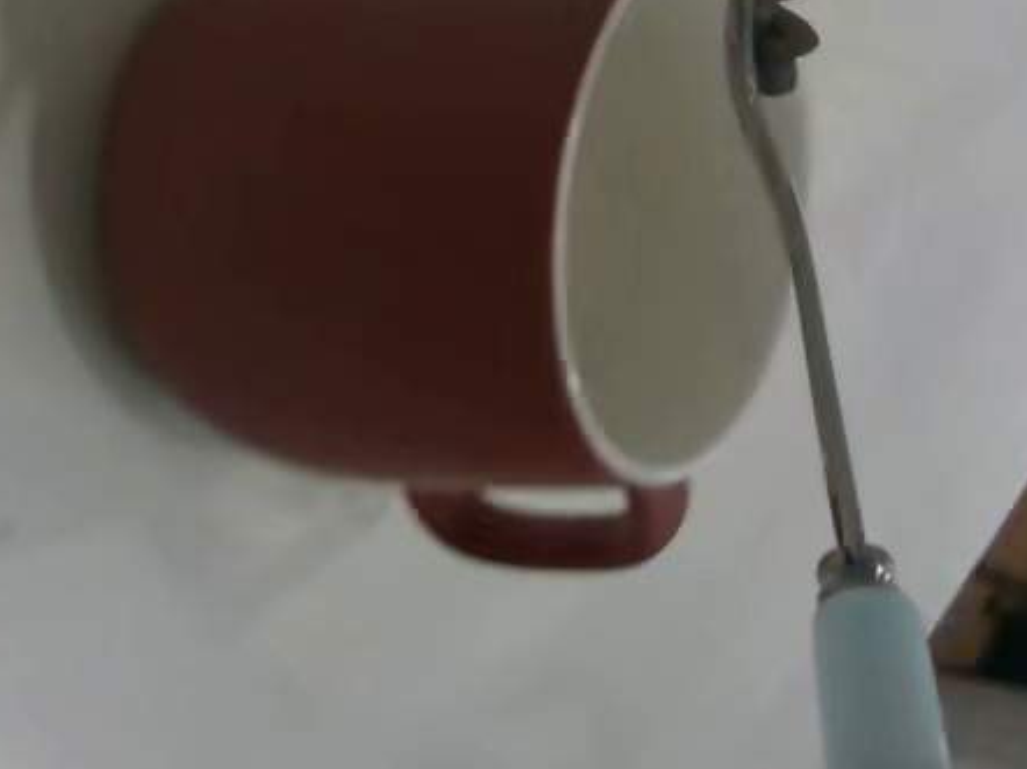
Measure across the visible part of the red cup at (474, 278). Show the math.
True size ≈ 11.1 cm
Edges: (108, 278), (786, 278)
Size in the image = 786 - 108 = 678 px
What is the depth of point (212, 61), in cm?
20.7
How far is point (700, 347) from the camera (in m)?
0.226
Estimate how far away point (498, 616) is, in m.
0.361
